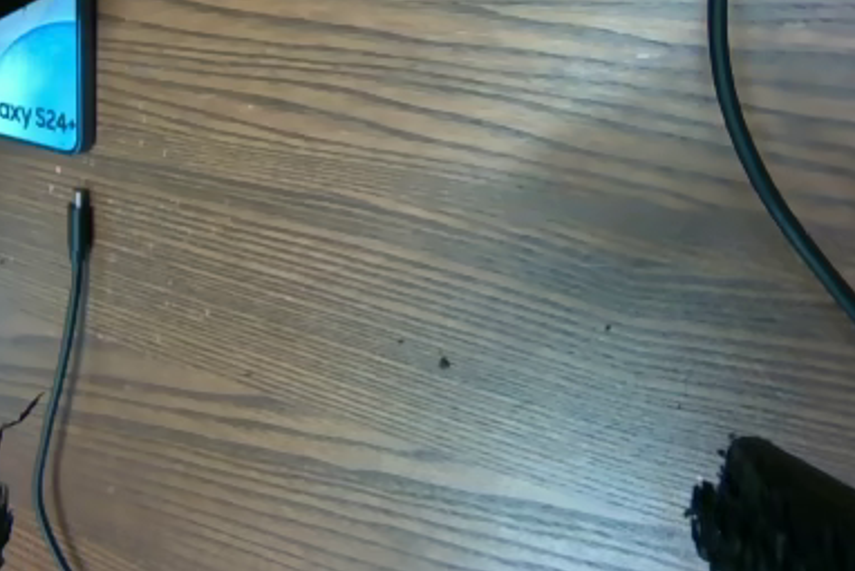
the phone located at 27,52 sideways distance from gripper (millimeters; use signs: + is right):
-149
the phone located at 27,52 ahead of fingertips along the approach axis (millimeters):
238
